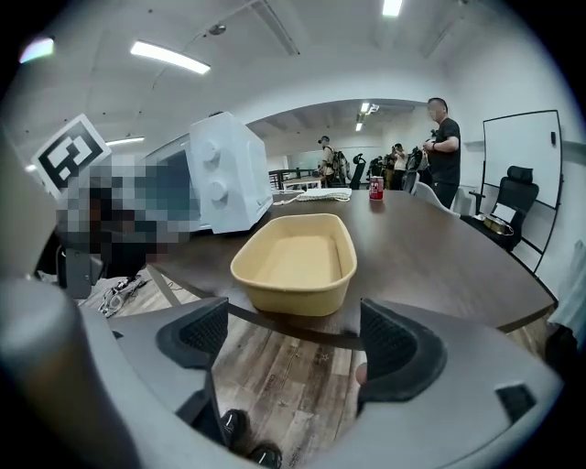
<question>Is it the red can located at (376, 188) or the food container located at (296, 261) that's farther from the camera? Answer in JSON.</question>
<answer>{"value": "red can"}</answer>
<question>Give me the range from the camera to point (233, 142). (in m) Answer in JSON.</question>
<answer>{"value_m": 0.218}</answer>
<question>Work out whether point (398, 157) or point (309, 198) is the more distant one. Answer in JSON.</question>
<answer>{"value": "point (398, 157)"}</answer>
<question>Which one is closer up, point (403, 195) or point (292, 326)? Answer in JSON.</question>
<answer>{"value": "point (292, 326)"}</answer>
